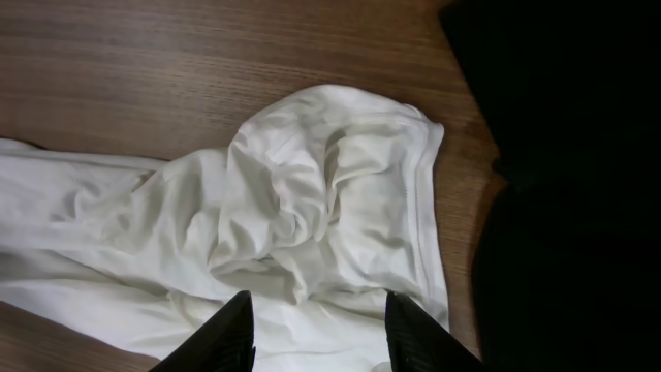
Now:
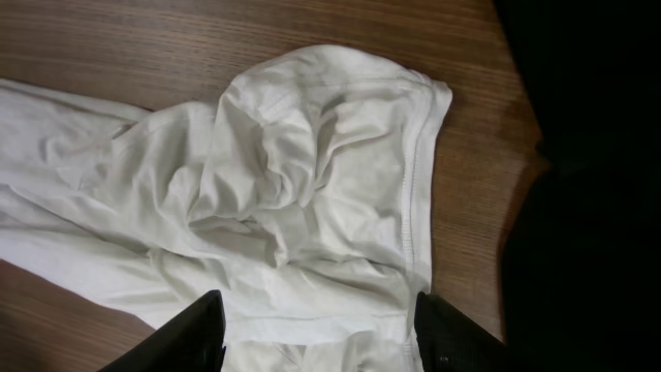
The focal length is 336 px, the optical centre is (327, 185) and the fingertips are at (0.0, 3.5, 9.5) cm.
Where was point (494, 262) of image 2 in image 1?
[465, 277]
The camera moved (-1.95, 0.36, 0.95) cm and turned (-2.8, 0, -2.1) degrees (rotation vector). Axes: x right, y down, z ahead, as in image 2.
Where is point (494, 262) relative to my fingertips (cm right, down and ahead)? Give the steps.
Same point in image 1: (465, 277)
Lens distortion: small
Without the rotation = (465, 277) rotated by (2.8, 0, 2.1) degrees = (460, 264)
Disparity in x = 460 - 494 = -34 px
Pixels from centre = 460 - 327 = 133 px
Depth = (focal length * move right - pixels from centre * move ahead) / disparity = (336 * (-1.95) - 133 * 0.95) / (-34) = (-655.2 - 126.35) / (-34) = -781.55 / (-34) = 23.0 cm
Right of the camera = (x - centre x) * depth / focal length = (494 - 327) * 23.0 / 336 = 11.4 cm
Down from the camera = (y - centre y) * depth / focal length = (262 - 185) * 23.0 / 336 = 5.3 cm
From the fingertips = (right, down, depth) - fingertips = (11.4, 5.3, 23.0) - (0.0, 3.5, 9.5) = (11.4, 1.8, 13.5) cm
Is that point where the fingertips would close? no
